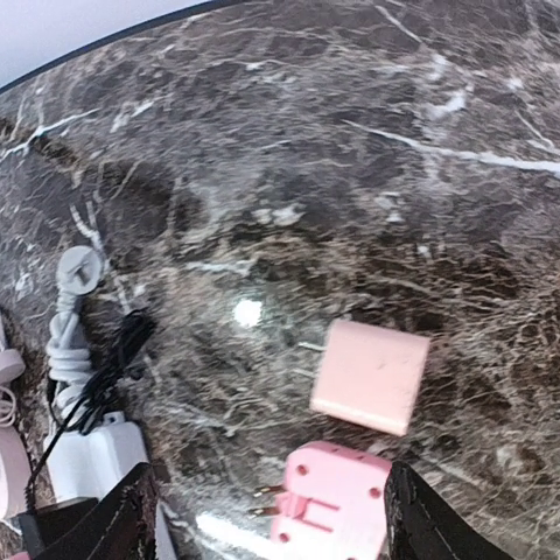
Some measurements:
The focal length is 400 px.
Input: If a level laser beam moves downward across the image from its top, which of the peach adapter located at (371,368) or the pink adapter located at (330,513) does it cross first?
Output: The peach adapter.
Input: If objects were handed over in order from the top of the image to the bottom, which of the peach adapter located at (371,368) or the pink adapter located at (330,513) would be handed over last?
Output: The pink adapter.
